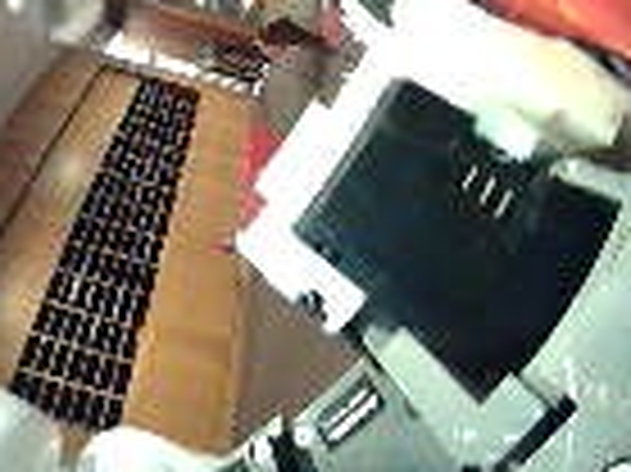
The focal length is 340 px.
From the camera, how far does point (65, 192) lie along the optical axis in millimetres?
2676

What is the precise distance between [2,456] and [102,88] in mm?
4474

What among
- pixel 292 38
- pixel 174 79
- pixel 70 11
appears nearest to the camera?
pixel 292 38

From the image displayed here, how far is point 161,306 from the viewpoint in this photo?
2.782 metres

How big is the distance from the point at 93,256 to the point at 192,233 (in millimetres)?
987

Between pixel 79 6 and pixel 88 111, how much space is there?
4.962 feet

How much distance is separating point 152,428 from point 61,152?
280.0 centimetres

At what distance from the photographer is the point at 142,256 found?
9.579 feet

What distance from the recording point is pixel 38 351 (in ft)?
6.931

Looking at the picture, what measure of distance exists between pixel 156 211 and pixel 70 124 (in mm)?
1455

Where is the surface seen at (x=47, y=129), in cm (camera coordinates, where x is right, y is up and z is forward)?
(-274.2, 107.0, 274.9)

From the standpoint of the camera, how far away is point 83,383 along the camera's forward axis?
2236mm

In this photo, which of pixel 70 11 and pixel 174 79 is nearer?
pixel 70 11

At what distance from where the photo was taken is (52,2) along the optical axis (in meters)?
2.404

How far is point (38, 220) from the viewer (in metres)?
2.421

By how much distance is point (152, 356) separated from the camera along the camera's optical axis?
2.568 m

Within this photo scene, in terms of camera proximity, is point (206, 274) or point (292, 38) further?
point (206, 274)

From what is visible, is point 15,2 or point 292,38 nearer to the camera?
point 292,38

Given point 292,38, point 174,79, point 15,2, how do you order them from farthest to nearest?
point 174,79 → point 15,2 → point 292,38

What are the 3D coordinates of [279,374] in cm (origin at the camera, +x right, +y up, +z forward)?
(-19.1, -88.6, 220.1)

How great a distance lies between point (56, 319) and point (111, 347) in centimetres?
51.4

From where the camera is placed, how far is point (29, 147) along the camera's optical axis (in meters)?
2.561

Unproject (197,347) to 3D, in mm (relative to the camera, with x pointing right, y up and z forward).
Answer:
(-940, -973, 2808)
